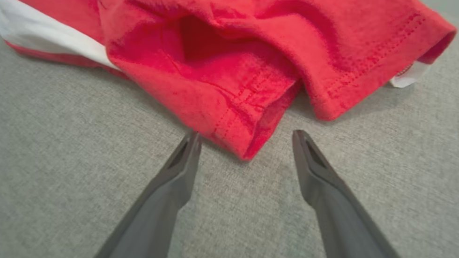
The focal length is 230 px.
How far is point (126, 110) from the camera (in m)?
0.138
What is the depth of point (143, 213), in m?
0.067
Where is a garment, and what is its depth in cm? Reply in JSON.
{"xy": [228, 21], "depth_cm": 11.8}
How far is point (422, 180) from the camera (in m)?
0.120
